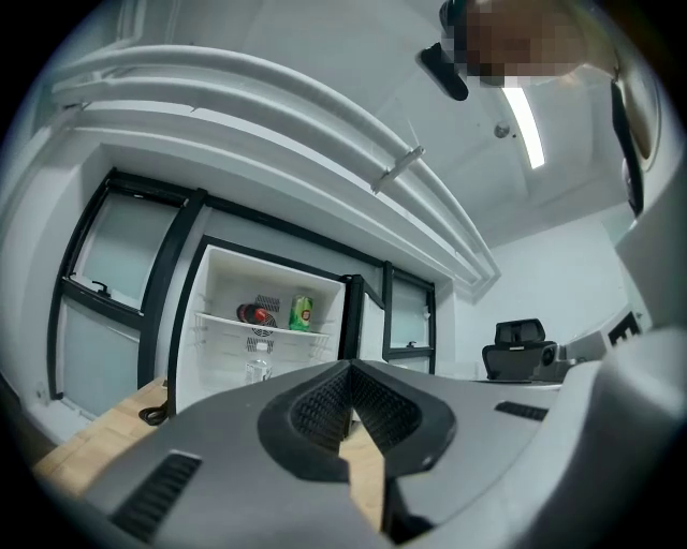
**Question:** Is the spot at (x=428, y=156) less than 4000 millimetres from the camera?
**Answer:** Yes.

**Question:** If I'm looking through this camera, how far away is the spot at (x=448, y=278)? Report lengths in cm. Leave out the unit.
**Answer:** 181.6

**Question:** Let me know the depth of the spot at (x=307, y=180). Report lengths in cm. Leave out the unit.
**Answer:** 98.3

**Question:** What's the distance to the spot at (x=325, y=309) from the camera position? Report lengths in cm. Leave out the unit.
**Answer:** 51.2

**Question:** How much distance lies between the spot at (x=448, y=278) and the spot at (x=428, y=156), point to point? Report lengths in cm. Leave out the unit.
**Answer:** 160.1

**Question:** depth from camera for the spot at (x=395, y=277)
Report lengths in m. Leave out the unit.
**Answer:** 1.664

